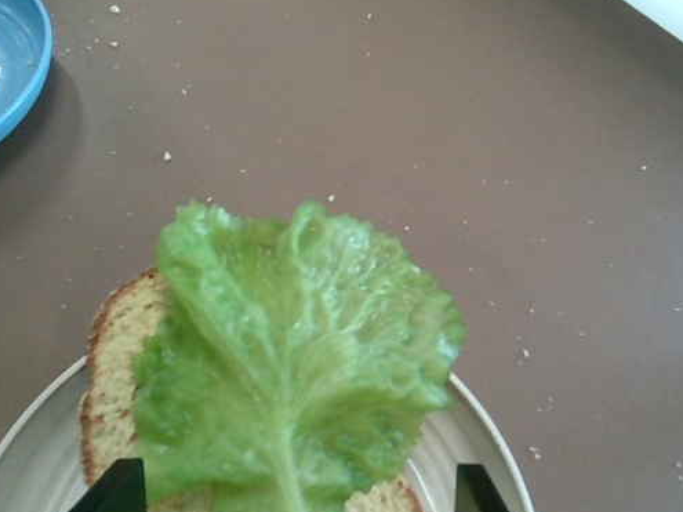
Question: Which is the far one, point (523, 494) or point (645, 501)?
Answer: point (645, 501)

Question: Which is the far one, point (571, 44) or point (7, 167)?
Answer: point (571, 44)

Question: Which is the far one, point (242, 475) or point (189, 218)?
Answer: point (189, 218)

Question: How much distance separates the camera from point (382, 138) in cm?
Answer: 32.8

